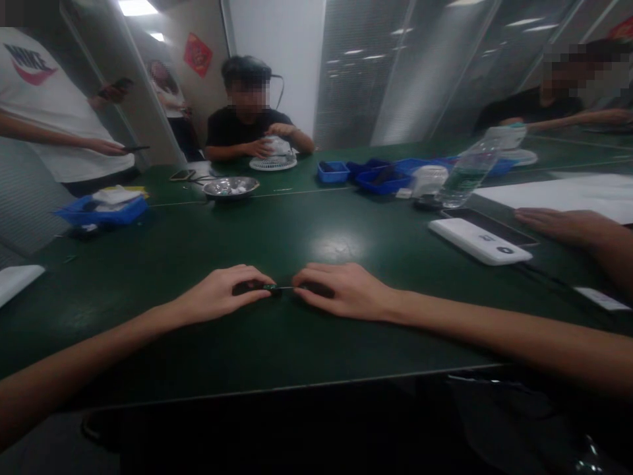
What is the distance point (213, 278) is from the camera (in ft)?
0.881

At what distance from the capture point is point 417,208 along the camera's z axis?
0.639 metres

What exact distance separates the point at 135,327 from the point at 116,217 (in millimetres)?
492

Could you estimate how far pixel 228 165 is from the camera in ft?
2.957

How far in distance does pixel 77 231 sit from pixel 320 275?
2.244 ft

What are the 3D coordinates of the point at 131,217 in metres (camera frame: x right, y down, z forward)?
(-0.535, -0.076, 0.483)

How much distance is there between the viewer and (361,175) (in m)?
0.736

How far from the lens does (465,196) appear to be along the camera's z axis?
2.076ft

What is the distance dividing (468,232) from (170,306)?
0.565 metres

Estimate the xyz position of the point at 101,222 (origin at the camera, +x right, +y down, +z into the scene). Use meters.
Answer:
(-0.613, -0.056, 0.456)

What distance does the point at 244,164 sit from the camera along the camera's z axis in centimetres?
89.9

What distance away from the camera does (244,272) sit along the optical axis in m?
0.301

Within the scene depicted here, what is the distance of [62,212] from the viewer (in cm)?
43.6

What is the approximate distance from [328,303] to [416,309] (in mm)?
103

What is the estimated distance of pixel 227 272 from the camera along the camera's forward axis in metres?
0.284

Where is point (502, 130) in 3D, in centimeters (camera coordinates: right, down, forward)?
(38.4, -30.5, 53.2)
